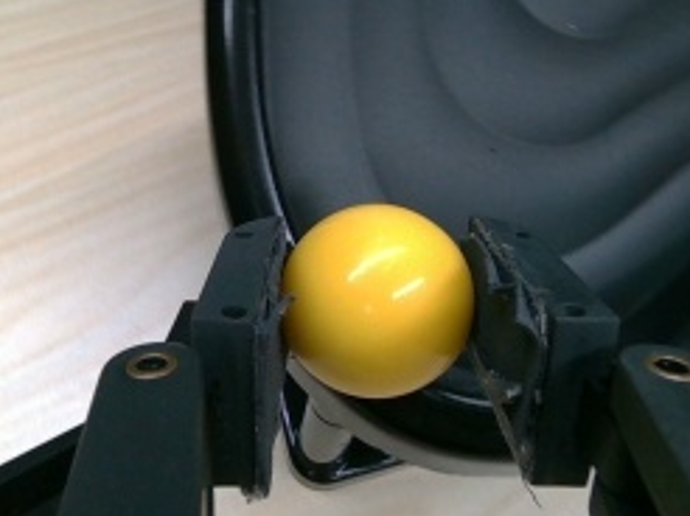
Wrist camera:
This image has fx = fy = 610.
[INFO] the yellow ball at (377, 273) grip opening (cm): 2.8
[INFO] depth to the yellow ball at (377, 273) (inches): 3.6
